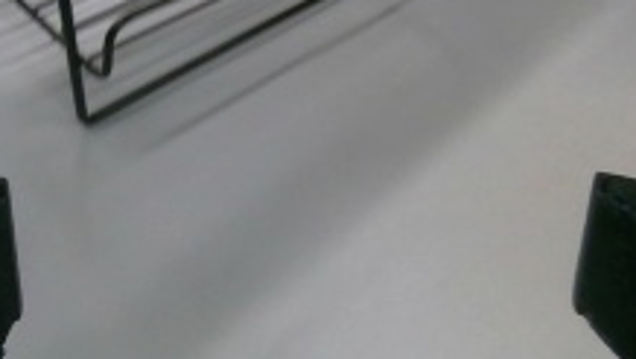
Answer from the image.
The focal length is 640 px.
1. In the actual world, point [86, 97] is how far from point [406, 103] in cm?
13.7cm
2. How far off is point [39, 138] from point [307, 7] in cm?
14.8cm
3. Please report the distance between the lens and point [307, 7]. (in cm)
31.4cm
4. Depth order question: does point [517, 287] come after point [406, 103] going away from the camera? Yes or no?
No
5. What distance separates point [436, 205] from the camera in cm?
25.1cm
